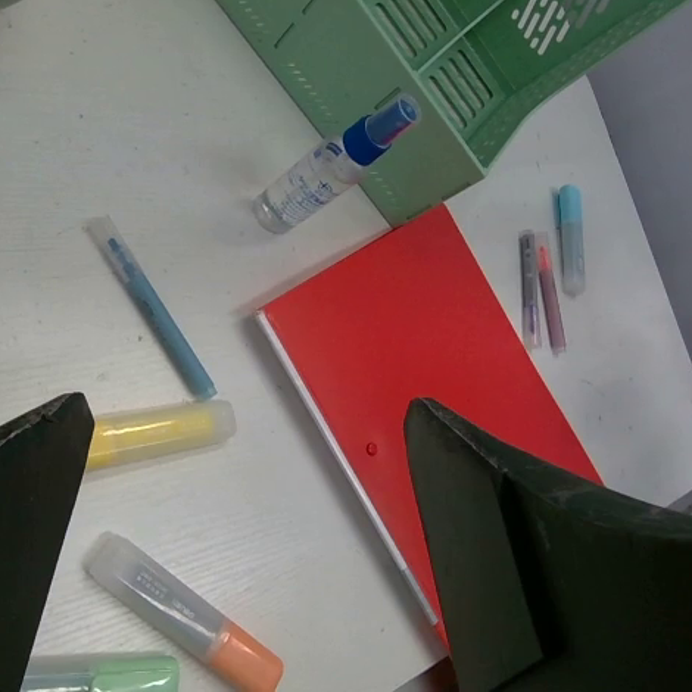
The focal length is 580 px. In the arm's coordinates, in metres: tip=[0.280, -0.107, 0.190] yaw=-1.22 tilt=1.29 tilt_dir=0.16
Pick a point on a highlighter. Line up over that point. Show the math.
Highlighter: pixel (118, 566)
Spot straight below the gripper: (73, 478)
Error right in the picture ≈ 0.026 m
Error up in the picture ≈ -0.040 m
Picture right, in the arm's axes = (cos(yaw), sin(yaw)) = (cos(-1.22), sin(-1.22)) = (0.344, -0.939)
Picture up, in the arm's axes = (-sin(yaw), cos(yaw)) = (0.939, 0.344)
Move = error right × picture right + error up × picture up = 0.026 × (0.344, -0.939) + (-0.040) × (0.939, 0.344) = (-0.029, -0.038) m
Goal = tip + move = (0.280, -0.107) + (-0.029, -0.038) = (0.251, -0.145) m
Distance to move = √((-0.029)² + (-0.038)²) = 0.048 m
Lined up to begin with (within 0.02 m)? 0.048 ≥ 0.02, so no
